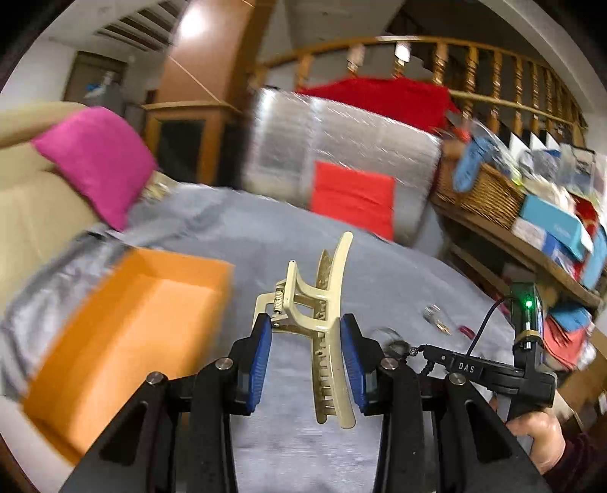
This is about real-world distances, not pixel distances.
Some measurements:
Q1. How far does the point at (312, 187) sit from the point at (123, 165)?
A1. 88.0 cm

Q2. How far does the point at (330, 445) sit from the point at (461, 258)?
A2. 122.3 cm

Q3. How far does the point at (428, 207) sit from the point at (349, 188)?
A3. 51.8 cm

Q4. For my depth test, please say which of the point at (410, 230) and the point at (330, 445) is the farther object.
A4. the point at (410, 230)

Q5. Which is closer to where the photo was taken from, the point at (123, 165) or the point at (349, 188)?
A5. the point at (123, 165)

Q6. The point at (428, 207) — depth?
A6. 116.5 cm

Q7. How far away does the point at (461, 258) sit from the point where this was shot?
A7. 106.2 cm

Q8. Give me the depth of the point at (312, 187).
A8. 114.8 cm

